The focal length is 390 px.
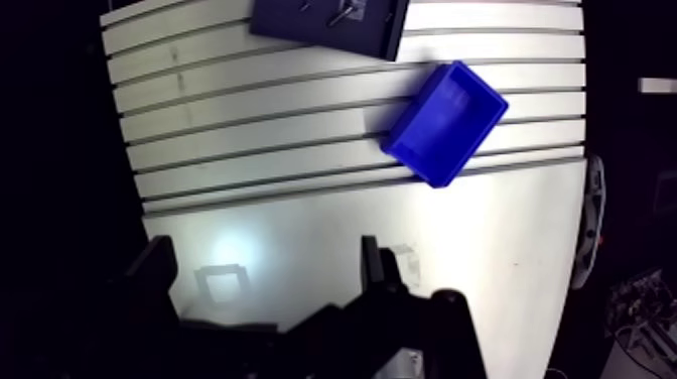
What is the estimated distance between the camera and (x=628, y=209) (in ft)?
5.58

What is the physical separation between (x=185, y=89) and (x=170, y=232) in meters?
0.24

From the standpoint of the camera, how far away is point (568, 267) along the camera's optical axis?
0.68 meters

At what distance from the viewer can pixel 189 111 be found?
1.822ft

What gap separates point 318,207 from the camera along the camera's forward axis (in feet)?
2.00

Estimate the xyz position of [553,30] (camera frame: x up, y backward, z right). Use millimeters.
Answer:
(283, -525, 366)

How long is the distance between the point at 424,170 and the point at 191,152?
0.36m

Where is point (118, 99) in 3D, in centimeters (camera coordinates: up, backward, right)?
(16.3, -53.9, -34.9)

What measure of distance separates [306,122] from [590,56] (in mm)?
1582

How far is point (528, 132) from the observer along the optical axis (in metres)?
0.58

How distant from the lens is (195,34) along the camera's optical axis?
1.686ft

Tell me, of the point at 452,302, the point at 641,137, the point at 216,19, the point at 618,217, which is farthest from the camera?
the point at 618,217

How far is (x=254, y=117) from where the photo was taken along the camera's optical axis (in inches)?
22.43

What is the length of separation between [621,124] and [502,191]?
1.52 meters

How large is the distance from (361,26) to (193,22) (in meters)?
0.25

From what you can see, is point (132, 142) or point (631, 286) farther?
point (631, 286)

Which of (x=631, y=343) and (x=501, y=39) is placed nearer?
(x=501, y=39)

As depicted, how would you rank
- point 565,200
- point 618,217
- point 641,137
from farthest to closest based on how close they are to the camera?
point 618,217 → point 641,137 → point 565,200

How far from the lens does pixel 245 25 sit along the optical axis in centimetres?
51.2

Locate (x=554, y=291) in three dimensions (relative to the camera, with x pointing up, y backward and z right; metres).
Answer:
(-0.191, -0.694, 0.459)

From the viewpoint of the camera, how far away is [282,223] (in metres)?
0.62

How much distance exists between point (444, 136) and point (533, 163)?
0.18 m

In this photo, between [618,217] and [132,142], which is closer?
[132,142]
